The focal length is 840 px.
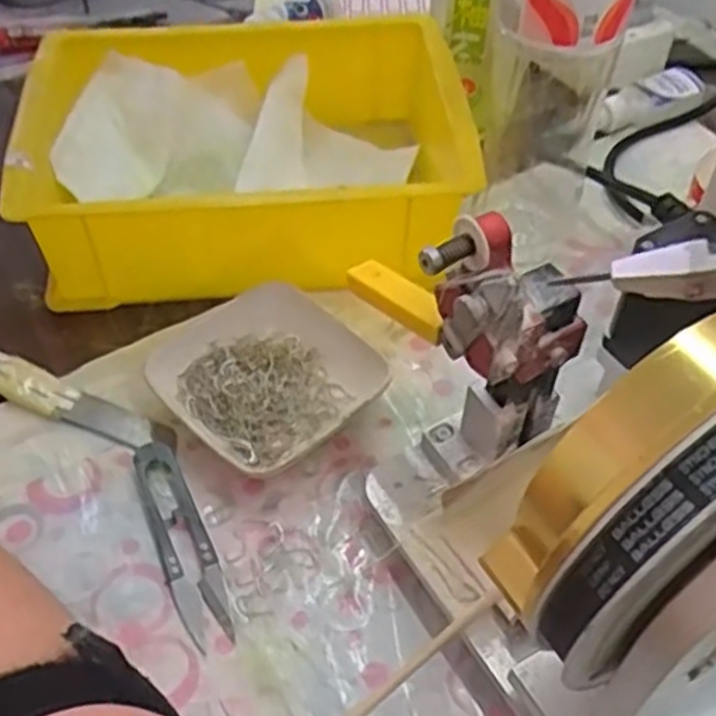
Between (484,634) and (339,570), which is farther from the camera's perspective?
(339,570)

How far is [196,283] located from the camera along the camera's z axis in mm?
473

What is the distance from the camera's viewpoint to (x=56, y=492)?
15.32 inches

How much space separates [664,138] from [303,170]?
0.803ft

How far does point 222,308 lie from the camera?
445 millimetres

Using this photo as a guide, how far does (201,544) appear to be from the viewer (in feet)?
1.195

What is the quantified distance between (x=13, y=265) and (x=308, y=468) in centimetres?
21.2

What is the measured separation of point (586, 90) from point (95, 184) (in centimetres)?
27.6

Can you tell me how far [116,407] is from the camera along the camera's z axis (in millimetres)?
425

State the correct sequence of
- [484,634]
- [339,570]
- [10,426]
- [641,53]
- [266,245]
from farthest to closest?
[641,53] → [266,245] → [10,426] → [339,570] → [484,634]

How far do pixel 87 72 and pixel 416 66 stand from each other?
0.660 ft

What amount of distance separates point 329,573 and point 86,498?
0.120 metres

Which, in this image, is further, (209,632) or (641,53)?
(641,53)

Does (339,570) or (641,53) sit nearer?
(339,570)

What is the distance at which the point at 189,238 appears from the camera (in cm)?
43.7

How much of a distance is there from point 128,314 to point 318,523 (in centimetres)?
17.1

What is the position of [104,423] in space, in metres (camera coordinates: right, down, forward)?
(-0.126, 0.033, 0.417)

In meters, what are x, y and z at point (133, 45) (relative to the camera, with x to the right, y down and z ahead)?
(-0.133, -0.185, 0.508)

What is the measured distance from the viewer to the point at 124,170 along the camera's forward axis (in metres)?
0.505

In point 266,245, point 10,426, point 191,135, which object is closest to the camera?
point 10,426

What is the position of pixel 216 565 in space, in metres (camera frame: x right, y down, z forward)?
(-0.061, 0.090, 0.359)

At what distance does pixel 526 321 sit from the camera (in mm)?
290

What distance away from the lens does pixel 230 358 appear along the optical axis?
0.427 metres
